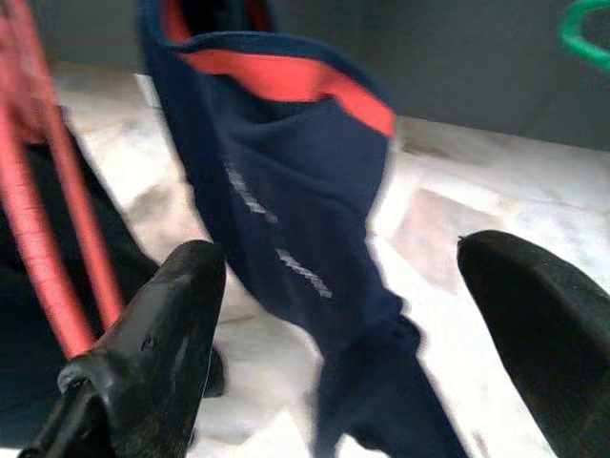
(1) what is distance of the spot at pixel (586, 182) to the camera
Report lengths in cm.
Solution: Somewhere near 95.9 cm.
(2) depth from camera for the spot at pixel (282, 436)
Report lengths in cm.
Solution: 72.8 cm or so.
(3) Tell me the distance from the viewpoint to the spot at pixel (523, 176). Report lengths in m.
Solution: I'd say 0.979 m.
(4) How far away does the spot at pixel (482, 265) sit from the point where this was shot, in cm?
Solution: Looks like 9.2 cm.
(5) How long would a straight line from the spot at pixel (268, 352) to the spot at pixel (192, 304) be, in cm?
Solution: Estimated: 78.9 cm.
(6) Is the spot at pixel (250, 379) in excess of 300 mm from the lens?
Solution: yep
